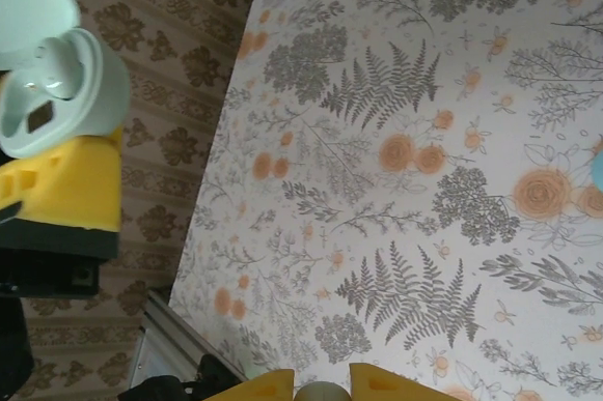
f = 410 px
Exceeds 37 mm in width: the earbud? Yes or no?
No.

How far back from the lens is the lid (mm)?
I'd say 138 mm.

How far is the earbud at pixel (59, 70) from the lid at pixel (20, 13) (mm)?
Approximately 29 mm.

